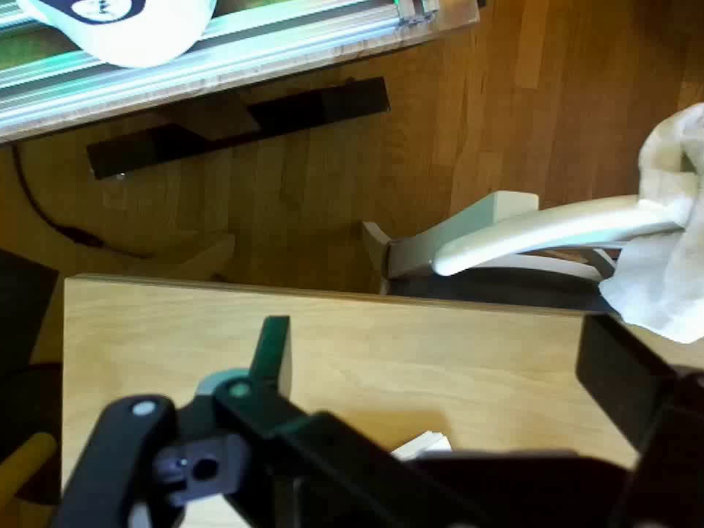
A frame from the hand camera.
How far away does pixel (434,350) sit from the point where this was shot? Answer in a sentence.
From where the picture was taken, pixel (434,350) is about 0.545 m away.

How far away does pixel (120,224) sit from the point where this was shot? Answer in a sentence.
From where the picture was taken, pixel (120,224) is about 1.228 m away.

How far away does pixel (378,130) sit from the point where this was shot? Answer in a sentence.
From where the picture was taken, pixel (378,130) is about 1.264 m away.

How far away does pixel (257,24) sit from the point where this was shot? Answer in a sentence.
From where the picture was taken, pixel (257,24) is about 0.465 m away.

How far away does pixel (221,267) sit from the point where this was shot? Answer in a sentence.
From where the picture was taken, pixel (221,267) is about 1.145 m away.

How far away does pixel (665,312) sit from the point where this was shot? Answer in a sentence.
From where the picture was taken, pixel (665,312) is about 0.377 m away.

